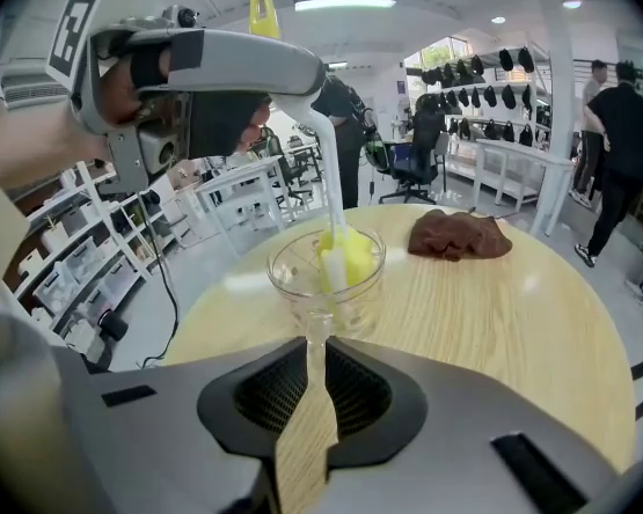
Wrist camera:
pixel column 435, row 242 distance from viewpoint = 8.0 inches
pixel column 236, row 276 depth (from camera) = 10.5 inches
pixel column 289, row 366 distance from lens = 3.5 inches
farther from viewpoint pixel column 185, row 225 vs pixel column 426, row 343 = Pixel column 185, row 225
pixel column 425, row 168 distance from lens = 56.3 inches
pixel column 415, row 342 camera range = 5.6 inches
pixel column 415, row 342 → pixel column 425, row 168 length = 72.3 inches
